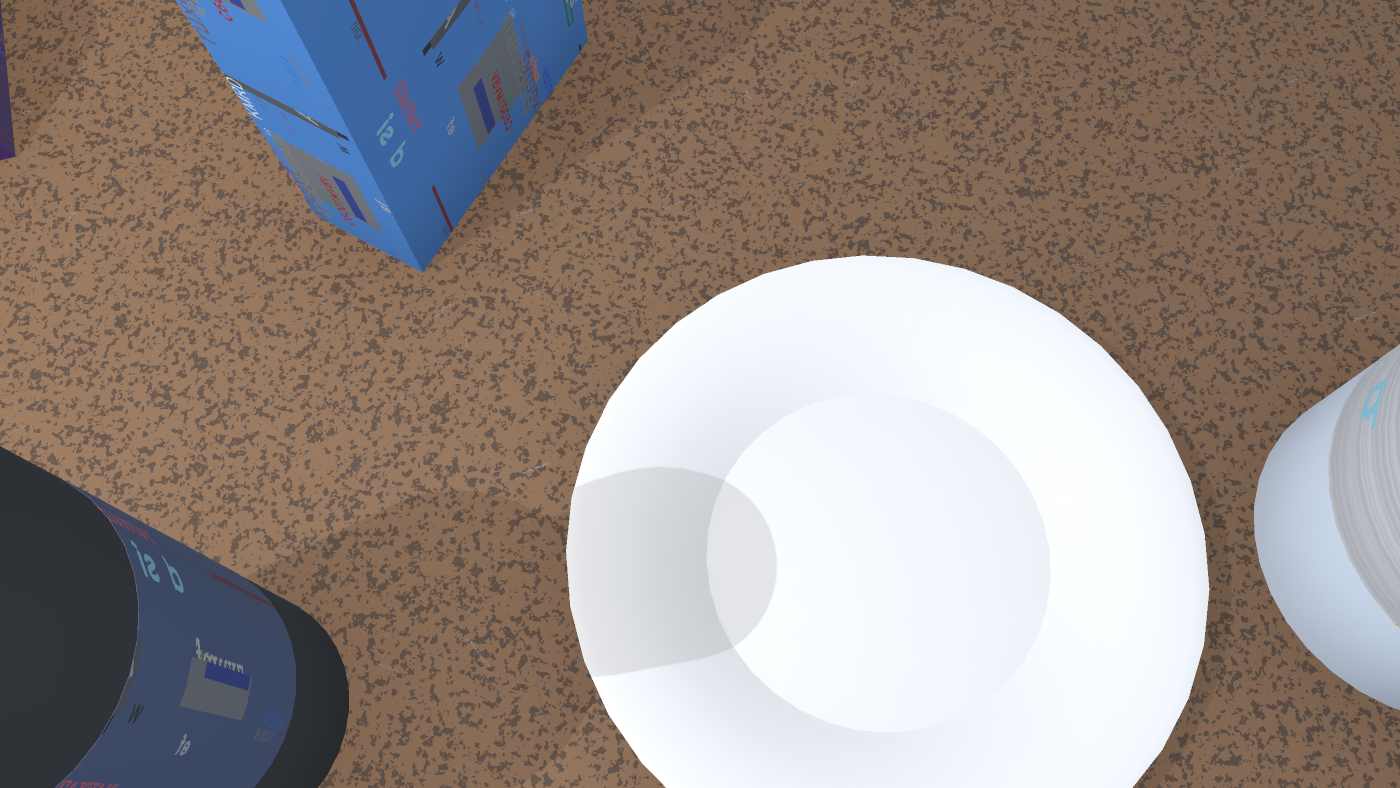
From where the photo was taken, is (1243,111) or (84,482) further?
(1243,111)

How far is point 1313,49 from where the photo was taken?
1.172 feet

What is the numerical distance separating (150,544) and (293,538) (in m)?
0.105

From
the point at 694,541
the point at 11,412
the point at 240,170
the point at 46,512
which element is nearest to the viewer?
the point at 46,512

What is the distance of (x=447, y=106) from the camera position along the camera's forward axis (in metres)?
0.302

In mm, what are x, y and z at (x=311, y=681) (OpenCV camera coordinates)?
(-87, 65, 268)

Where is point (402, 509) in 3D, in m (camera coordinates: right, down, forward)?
(-0.078, 0.030, 0.312)

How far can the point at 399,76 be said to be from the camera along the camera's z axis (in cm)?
27.5

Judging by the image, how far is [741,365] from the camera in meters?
0.312

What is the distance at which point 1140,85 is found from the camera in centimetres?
35.3

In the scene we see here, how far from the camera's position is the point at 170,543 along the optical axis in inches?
8.68

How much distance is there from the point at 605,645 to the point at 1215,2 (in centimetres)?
26.6

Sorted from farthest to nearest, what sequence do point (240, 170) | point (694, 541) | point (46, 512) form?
point (240, 170) → point (694, 541) → point (46, 512)

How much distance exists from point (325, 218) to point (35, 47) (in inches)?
4.46

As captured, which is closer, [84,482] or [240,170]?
[84,482]

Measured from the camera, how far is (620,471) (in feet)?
0.980

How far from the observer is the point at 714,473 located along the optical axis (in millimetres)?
308

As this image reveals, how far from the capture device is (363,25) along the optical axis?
252 mm

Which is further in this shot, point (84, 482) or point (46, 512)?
point (84, 482)

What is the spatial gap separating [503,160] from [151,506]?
0.442ft

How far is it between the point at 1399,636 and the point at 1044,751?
81 mm

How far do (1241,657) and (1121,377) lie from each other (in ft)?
0.246

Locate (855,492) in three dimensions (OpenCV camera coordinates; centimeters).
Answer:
(4.0, 2.5, 30.8)
